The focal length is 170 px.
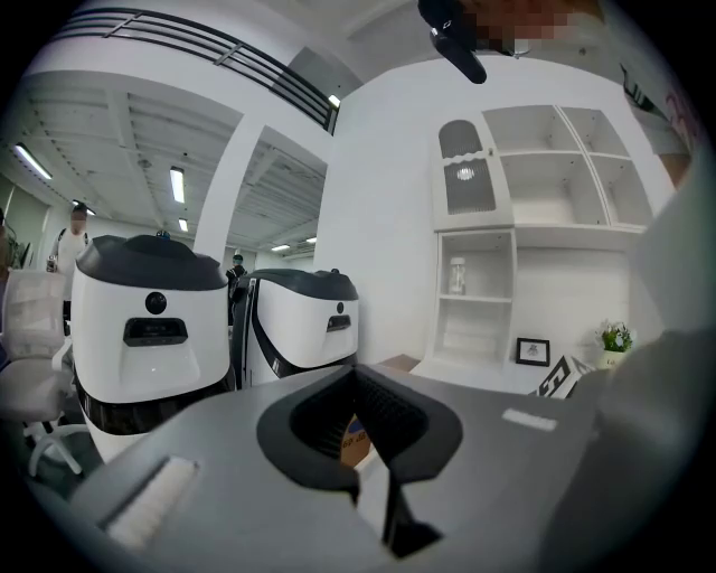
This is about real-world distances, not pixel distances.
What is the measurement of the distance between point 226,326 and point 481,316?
41.12 inches

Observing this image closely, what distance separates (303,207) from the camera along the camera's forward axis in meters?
3.119

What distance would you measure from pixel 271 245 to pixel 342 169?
4976mm

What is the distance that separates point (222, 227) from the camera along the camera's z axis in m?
0.942

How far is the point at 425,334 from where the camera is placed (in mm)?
833

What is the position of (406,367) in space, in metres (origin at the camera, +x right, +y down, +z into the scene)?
(0.236, 0.386, 0.719)

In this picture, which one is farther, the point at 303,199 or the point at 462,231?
the point at 303,199

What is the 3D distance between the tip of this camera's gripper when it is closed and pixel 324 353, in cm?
64.1

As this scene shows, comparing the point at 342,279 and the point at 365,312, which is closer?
the point at 342,279

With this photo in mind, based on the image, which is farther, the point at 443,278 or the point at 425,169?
the point at 425,169

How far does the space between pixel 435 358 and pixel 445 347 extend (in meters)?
0.198

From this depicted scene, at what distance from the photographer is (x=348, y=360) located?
0.829 metres

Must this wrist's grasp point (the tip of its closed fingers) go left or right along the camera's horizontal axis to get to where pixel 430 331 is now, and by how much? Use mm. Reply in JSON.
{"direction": "right", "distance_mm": 277}

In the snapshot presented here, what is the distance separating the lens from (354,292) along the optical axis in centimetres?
89.2

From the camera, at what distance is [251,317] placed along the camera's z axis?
27.48 inches

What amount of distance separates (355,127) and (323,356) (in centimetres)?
218.6

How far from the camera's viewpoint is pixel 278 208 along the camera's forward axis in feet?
10.316

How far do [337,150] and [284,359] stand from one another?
2.052 meters

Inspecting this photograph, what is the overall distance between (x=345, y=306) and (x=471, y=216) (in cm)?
65.9

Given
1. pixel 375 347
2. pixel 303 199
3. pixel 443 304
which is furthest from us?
pixel 303 199

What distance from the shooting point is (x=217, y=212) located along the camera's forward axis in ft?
2.968

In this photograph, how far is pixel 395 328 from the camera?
951 mm

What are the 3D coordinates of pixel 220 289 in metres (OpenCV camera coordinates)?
(-0.428, 0.015, 0.454)

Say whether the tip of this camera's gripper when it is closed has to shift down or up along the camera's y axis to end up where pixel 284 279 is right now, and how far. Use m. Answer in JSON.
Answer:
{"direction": "up", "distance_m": 0.075}

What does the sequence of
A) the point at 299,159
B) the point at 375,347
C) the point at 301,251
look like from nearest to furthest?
1. the point at 375,347
2. the point at 299,159
3. the point at 301,251

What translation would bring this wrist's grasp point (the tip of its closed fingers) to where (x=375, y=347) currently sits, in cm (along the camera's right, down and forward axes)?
(11.6, 34.4, 91.3)

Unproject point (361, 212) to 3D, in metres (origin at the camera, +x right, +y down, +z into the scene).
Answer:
(0.048, -0.552, 1.226)
